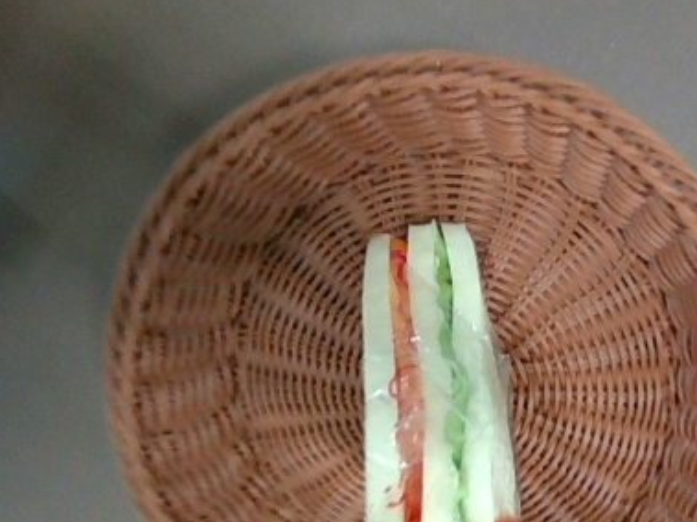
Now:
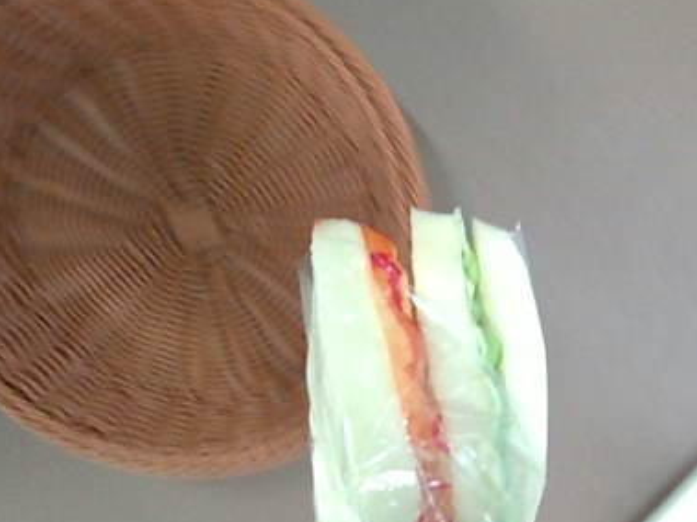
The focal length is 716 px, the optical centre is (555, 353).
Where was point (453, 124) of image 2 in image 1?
out of view
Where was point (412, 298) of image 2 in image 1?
moved
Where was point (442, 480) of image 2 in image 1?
moved
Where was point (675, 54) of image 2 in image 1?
out of view
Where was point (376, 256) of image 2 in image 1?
moved
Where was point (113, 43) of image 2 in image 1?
[331, 170]
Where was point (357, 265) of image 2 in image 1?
moved
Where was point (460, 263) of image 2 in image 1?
moved
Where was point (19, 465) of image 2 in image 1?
out of view
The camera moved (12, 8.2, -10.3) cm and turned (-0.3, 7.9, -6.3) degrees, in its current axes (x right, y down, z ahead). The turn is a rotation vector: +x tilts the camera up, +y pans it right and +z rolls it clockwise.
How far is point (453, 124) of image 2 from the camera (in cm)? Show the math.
Same point in image 1: out of view, so can't triangulate
Depth by eye ~ 45.4 cm
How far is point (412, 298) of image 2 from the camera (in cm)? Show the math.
Same point in image 1: it moved, so can't triangulate
Depth by eye ~ 14.9 cm
